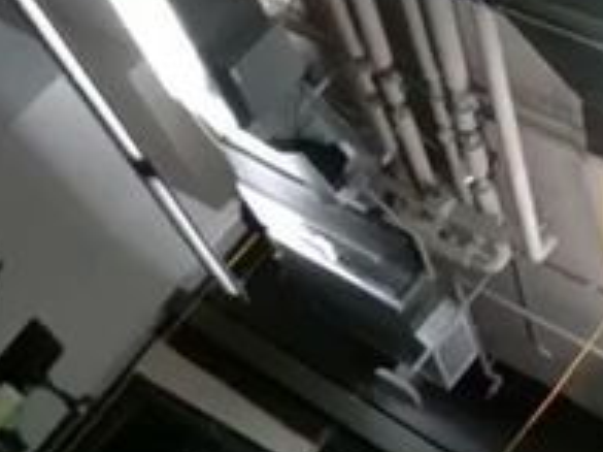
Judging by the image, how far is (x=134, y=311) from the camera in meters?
5.829

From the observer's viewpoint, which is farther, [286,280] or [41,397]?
[286,280]

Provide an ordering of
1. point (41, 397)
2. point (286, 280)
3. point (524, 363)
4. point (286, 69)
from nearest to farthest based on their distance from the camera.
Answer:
point (286, 69) < point (524, 363) < point (41, 397) < point (286, 280)

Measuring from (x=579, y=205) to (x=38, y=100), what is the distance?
2.826 m

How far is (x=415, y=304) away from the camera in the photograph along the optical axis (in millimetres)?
4701

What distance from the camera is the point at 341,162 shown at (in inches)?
185.95

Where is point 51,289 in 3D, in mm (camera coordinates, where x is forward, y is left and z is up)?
(5478, 1263, -345)

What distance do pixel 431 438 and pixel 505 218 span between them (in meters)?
1.438

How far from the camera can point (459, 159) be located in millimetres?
4003

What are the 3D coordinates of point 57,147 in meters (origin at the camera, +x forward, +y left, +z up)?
(5.367, 1.183, 0.373)

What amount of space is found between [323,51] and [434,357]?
1524 mm

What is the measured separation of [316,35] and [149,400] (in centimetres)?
255.3

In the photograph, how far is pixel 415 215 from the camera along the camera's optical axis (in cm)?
467.4

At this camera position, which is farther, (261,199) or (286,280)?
(286,280)

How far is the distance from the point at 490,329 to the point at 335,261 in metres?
0.845

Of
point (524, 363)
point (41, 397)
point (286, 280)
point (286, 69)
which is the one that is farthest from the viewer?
point (286, 280)

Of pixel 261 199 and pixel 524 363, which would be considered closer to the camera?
pixel 524 363

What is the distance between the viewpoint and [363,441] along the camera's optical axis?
17.144ft

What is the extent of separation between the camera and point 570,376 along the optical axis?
14.802 ft

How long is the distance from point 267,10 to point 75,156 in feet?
4.807

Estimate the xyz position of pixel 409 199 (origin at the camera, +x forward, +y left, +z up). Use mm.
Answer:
(4715, -516, 119)

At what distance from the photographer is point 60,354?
209.48 inches

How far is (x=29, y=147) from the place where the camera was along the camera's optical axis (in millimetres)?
5272
